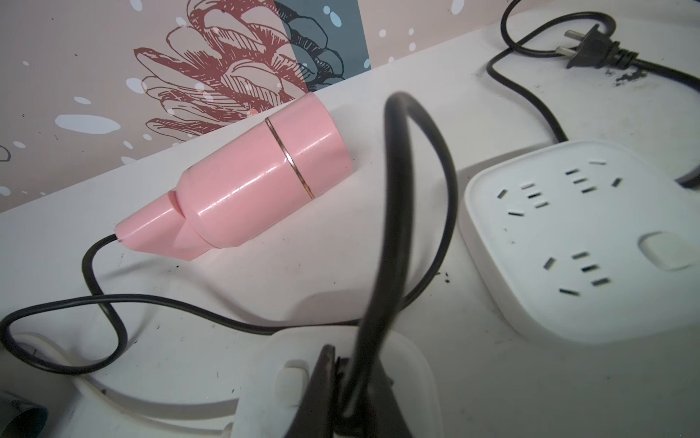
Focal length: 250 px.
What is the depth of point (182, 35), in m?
0.268
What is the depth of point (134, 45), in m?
0.267
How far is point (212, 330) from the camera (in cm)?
17.9
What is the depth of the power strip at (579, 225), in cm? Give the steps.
Actual size ~ 10.9 cm
Endpoints: (579, 141), (579, 343)
Size in pixels = 343 - 141 = 202 px
Depth = focal length * actual size / size in pixels = 250 * 10.9 / 202 = 13.5 cm
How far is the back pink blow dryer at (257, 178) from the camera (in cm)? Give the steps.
Actual size ~ 15.3 cm
Endpoints: (143, 251), (336, 129)
Size in pixels = sqrt((336 - 143)**2 + (251 - 129)**2) = 228 px
Depth = focal length * actual size / size in pixels = 250 * 15.3 / 228 = 16.8 cm
